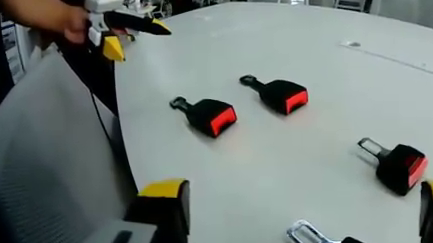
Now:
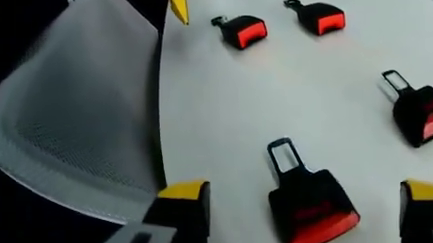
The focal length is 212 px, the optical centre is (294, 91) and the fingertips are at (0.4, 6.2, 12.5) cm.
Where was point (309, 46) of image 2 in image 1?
[279, 126]
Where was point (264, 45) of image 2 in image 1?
[235, 130]
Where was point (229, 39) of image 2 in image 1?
[198, 126]
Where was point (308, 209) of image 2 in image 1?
out of view
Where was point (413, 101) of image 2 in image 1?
[394, 161]
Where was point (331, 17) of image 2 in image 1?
[296, 96]
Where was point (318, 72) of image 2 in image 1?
[298, 152]
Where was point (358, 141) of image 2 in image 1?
[357, 205]
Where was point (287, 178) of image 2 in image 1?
out of view
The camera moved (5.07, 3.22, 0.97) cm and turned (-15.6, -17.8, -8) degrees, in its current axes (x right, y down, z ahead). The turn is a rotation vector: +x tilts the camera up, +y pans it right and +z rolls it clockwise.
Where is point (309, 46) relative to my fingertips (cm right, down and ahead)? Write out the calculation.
In image 1: (279, 126)
Lens distortion: small
With the camera's turn undone = (279, 126) rotated by (15.6, 17.8, 8) degrees = (345, 70)
Parallax in x = 345 - 309 = 36 px
Pixels from centre = 345 - 294 = 51 px
Depth = (focal length · move right - pixels from centre · move ahead) / parallax = (212 · 5.07 - 51 · 0.97) / 36 = (1074.84 - 49.47) / 36 = 1025.37 / 36 = 28.5 cm
Right of the camera = (x - centre x) · depth / focal length = (309 - 294) · 28.5 / 212 = 2.0 cm
Down from the camera = (y - centre y) · depth / focal length = (46 - 91) · 28.5 / 212 = -6.0 cm
Offset = (right, down, depth) - fingertips = (2.0, -6.0, 28.5) - (0.4, 6.2, 12.5) = (1.6, -12.2, 16.0) cm
Would the fingertips close on that exact spot? no
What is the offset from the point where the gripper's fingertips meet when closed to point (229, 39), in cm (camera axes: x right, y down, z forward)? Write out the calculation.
In image 1: (198, 126)
Lens distortion: too large to triangulate
Estimated depth ≈ 29.5 cm
Right of the camera ≈ -9.6 cm
Down from the camera ≈ -7.6 cm
Offset = (right, down, depth) - fingertips = (-9.6, -7.6, 29.5) - (0.4, 6.2, 12.5) = (-10.0, -13.8, 17.0) cm
Would the fingertips close on that exact spot? no
